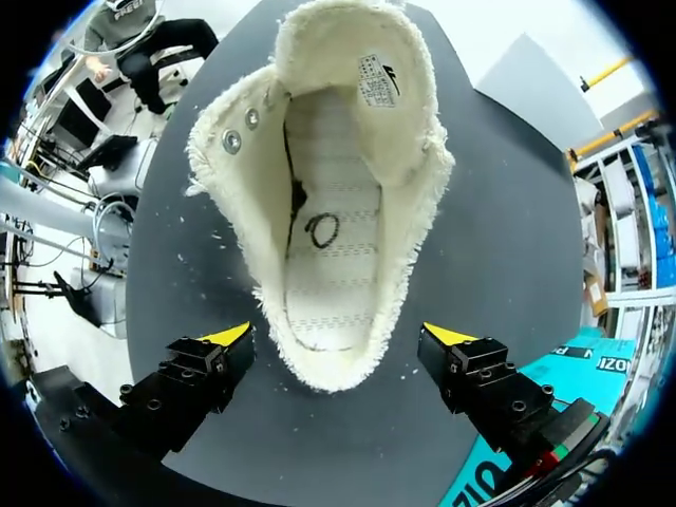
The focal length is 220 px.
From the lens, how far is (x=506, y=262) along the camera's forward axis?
189 mm

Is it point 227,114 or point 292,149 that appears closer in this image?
point 227,114

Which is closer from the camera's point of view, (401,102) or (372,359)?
(401,102)

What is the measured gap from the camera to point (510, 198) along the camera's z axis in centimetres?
20.2

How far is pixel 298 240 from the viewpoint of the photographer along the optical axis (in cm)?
15.0

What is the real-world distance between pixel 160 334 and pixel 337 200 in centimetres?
18.5

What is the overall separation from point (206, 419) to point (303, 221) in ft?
0.643

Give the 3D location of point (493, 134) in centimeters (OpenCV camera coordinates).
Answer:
(20.1, -15.2, 21.2)

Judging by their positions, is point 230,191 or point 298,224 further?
point 298,224

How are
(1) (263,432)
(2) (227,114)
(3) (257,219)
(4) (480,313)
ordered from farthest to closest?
(4) (480,313) > (1) (263,432) > (3) (257,219) > (2) (227,114)

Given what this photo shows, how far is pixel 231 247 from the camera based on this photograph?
0.495ft

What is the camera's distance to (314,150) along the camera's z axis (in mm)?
160

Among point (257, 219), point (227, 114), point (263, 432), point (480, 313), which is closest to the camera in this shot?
point (227, 114)

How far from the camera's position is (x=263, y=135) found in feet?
0.312

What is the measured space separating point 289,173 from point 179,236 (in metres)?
0.102

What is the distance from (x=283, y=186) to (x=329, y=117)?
84 mm

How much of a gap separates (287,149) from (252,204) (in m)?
0.085

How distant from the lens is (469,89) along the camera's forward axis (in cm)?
21.9

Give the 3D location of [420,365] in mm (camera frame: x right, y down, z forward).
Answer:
(68, 97, 162)

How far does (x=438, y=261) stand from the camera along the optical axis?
0.176 m

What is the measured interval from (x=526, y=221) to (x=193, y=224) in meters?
0.349

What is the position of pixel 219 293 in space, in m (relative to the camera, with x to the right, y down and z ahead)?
(-0.089, 0.031, 0.146)

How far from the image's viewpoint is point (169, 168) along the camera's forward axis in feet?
0.487
